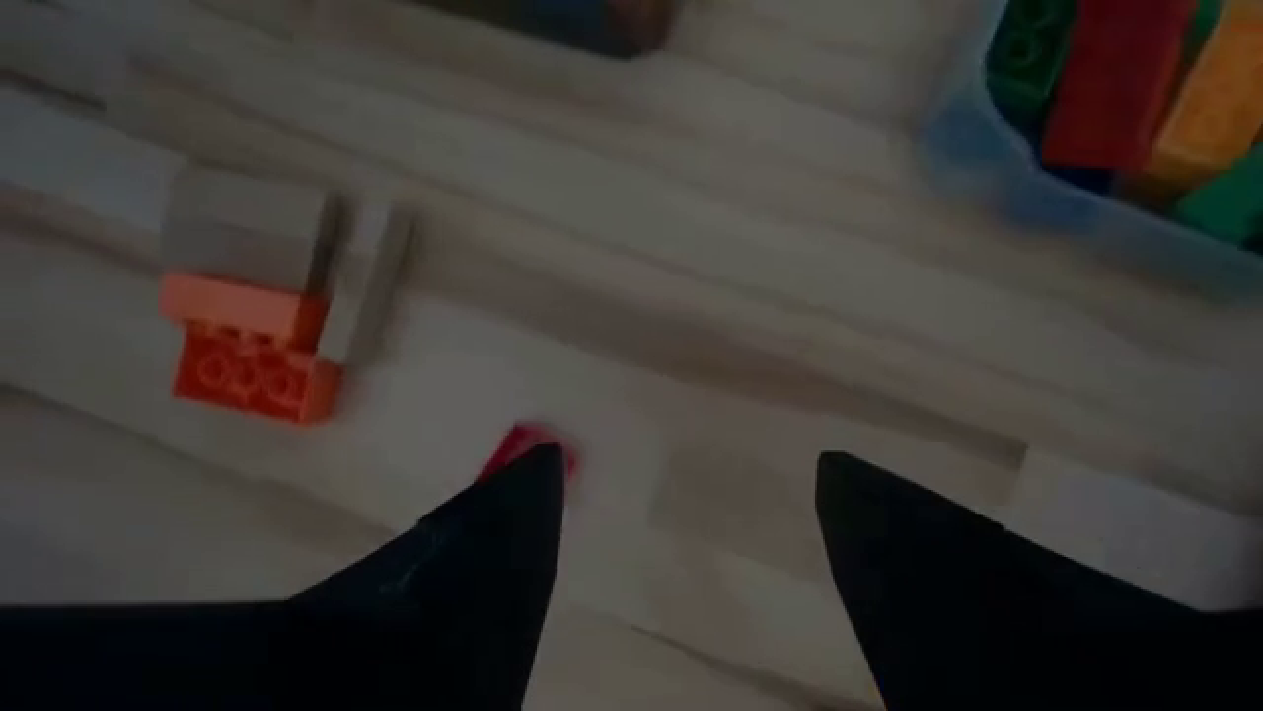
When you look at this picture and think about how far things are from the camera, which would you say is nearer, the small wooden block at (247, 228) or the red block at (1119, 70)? The red block
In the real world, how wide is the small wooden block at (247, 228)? 48 millimetres
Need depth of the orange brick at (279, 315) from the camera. 275 millimetres
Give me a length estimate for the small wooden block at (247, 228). 80 millimetres
